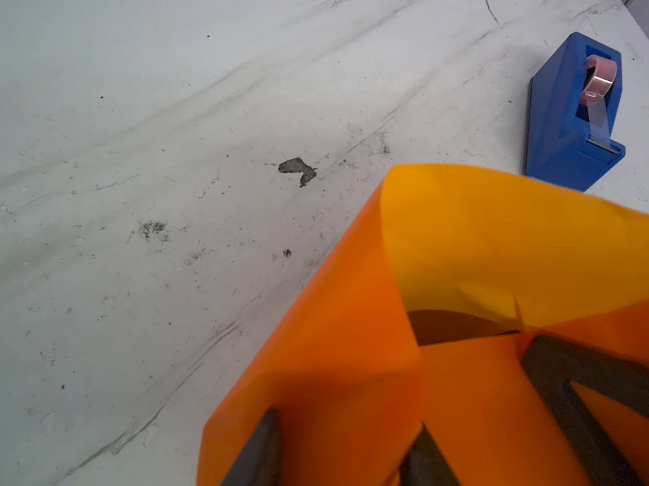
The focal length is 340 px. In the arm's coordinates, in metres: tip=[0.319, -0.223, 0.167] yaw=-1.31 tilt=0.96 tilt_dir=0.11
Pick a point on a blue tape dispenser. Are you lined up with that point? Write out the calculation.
Blue tape dispenser: pixel (576, 86)
Going straight down, the gripper lands at: (293, 429)
Gap right in the picture: about 0.251 m
Gap up in the picture: about 0.272 m
Picture right, in the arm's axes = (cos(yaw), sin(yaw)) = (cos(-1.31), sin(-1.31)) = (0.258, -0.966)
Picture up, in the arm's axes = (-sin(yaw), cos(yaw)) = (0.966, 0.258)
Move = gap right * picture right + gap up * picture up = 0.251 * (0.258, -0.966) + 0.272 * (0.966, 0.258) = (0.328, -0.172) m
Target = tip + move = (0.319, -0.223) + (0.328, -0.172) = (0.647, -0.395) m
Distance to move = sqrt(0.328^2 + (-0.172)^2) = 0.370 m
Lined up (within 0.02 m)? 0.370 >= 0.02, so no
